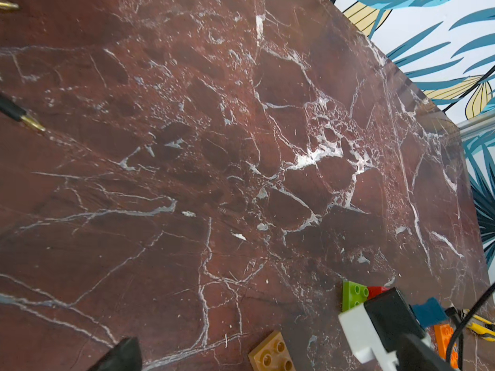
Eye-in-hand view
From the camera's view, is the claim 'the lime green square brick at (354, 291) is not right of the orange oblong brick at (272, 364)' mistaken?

yes

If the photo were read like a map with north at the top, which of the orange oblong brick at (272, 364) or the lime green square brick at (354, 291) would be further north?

the lime green square brick

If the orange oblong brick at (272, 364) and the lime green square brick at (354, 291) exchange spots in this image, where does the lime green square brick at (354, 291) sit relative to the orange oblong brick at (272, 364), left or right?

left

